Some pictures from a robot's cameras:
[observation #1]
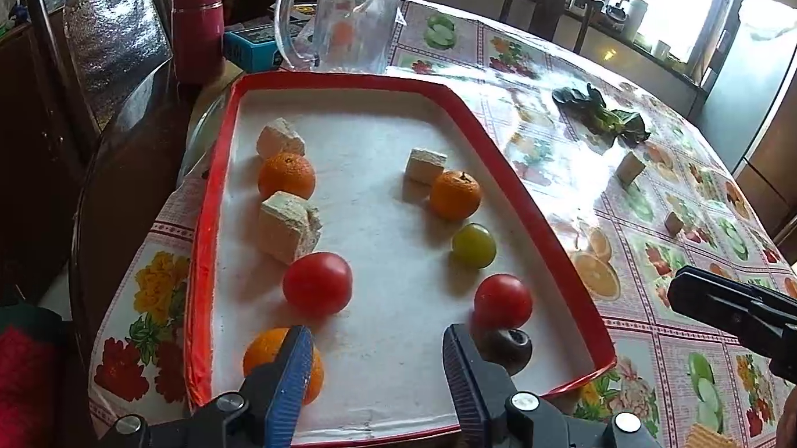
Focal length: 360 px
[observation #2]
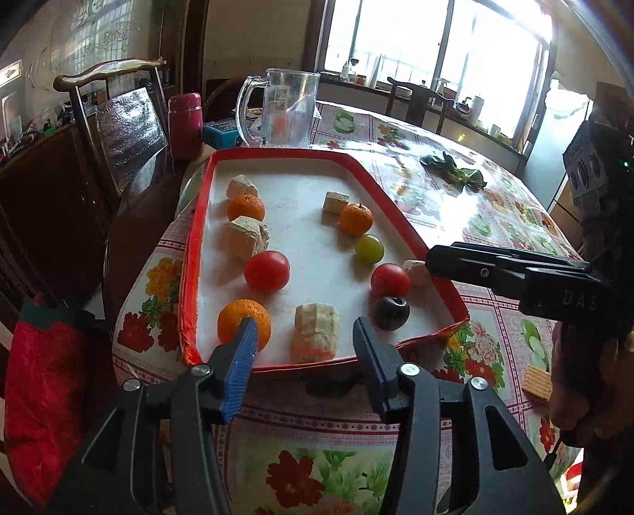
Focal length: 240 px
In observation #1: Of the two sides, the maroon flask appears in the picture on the left.
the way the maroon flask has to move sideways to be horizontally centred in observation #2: right.
